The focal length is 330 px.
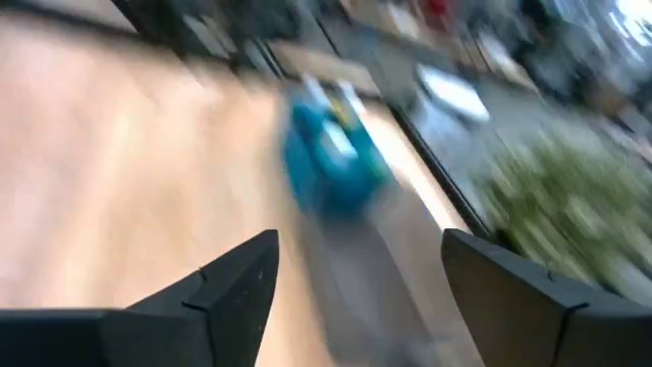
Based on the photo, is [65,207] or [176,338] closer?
[176,338]

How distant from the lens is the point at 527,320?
2.66 inches

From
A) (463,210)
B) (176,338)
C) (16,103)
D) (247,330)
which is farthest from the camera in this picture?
(463,210)

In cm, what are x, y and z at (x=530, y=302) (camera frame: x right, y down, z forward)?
(4.1, 2.4, 6.7)

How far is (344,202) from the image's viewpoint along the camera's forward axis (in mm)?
396

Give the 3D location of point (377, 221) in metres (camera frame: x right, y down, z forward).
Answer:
(0.068, 0.051, 0.456)

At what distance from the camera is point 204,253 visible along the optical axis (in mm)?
333

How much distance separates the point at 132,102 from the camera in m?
0.466

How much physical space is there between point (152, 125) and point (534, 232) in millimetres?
485

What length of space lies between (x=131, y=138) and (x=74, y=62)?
190mm

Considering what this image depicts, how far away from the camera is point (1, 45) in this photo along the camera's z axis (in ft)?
1.478

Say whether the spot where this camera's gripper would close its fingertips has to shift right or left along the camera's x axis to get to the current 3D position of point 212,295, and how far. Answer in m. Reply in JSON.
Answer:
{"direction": "left", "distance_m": 0.033}

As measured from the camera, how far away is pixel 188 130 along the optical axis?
18.35 inches

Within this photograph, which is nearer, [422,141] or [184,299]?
[184,299]

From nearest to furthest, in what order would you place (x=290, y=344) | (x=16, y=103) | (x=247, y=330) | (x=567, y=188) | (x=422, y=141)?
1. (x=247, y=330)
2. (x=290, y=344)
3. (x=567, y=188)
4. (x=16, y=103)
5. (x=422, y=141)

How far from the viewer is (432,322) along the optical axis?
0.353 m

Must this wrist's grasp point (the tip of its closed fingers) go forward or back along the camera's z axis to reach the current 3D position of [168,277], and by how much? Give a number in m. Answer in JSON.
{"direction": "forward", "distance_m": 0.191}

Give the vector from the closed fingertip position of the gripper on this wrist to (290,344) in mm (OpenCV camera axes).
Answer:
(-44, 125, 188)

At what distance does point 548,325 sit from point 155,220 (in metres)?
0.354

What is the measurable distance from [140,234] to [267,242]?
0.924 ft

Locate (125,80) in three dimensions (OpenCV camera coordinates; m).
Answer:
(-0.308, -0.159, 0.498)

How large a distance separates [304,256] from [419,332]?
0.494 ft

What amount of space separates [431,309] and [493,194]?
0.161m

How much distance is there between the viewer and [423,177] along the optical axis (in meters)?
0.624

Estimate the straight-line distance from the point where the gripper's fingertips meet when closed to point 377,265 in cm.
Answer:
31.6

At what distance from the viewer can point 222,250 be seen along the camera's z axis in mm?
344

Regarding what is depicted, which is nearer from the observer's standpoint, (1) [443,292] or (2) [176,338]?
(2) [176,338]
